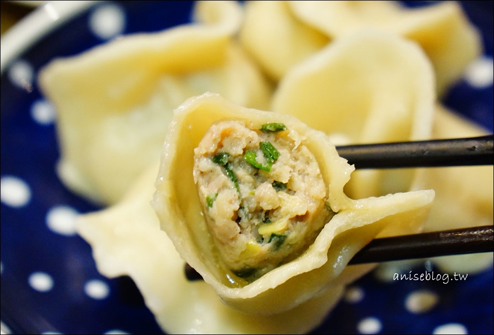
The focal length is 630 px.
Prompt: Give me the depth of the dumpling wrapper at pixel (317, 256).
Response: ~101 millimetres

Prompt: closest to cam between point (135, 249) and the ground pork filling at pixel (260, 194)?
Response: the ground pork filling at pixel (260, 194)

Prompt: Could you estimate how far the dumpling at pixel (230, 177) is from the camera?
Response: ~104 millimetres

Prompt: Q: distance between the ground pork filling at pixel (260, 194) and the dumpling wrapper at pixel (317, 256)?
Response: ~13 millimetres

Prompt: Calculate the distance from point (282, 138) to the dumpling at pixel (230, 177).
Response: ~11 millimetres

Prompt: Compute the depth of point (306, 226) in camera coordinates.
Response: ~103 millimetres

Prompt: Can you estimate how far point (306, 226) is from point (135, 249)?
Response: ~51 millimetres

